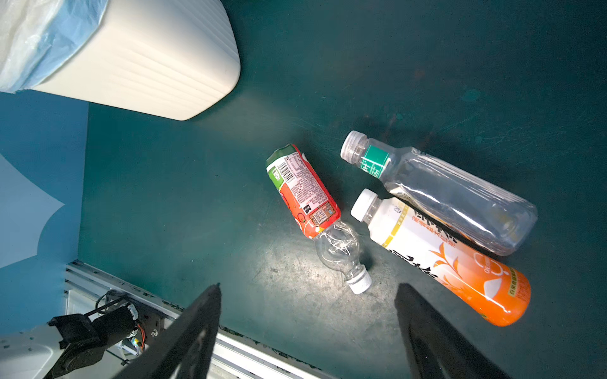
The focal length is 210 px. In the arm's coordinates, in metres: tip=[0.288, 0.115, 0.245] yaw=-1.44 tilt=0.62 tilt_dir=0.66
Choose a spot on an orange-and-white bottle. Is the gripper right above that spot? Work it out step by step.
Orange-and-white bottle: at (494, 288)
Going straight down, the gripper lands at: (357, 228)
Offset right in the picture ~ 0.139 m
Offset up in the picture ~ -0.040 m
Picture right, in the arm's axes = (cos(yaw), sin(yaw)) = (cos(-1.44), sin(-1.44)) = (0.130, -0.991)
Picture up, in the arm's axes = (-sin(yaw), cos(yaw)) = (0.991, 0.130)
Move = offset right * picture right + offset up * picture up = 0.139 * (0.130, -0.991) + (-0.040) * (0.991, 0.130) = (-0.022, -0.143) m
New position = tip + move = (0.288, 0.115) + (-0.022, -0.143) = (0.266, -0.028) m
Length of the move = sqrt((-0.022)**2 + (-0.143)**2) = 0.145 m
Lined up (within 0.02 m)? 0.145 >= 0.02, so no
